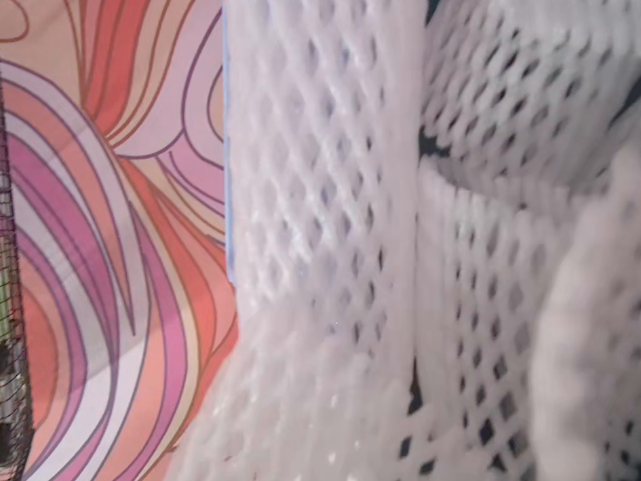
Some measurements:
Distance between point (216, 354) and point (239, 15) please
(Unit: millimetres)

531 mm

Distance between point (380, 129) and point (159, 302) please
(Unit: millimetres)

515 mm

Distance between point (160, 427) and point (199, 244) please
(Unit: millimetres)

223 mm

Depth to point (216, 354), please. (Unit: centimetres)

60.6 cm

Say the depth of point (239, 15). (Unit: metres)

0.124 m

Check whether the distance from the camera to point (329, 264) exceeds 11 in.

nope

